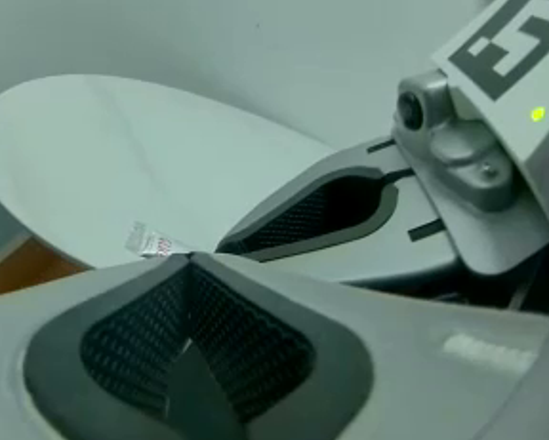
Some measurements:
Of the point at (414, 63) and the point at (262, 168), the one in front from the camera's view is the point at (262, 168).
The straight-line distance between the point at (414, 63) and the point at (262, 168) is 48.7 cm.
Relative to the camera, the point at (317, 170) sits at a depth of 16.5 cm.
Straight-line distance, the point at (317, 170) to the point at (122, 10): 84.2 cm.
Taking depth into account, the point at (39, 98) and the point at (149, 149) are 19.6 cm apart.
The distance from the camera to the point at (39, 98) is 30.3 cm.
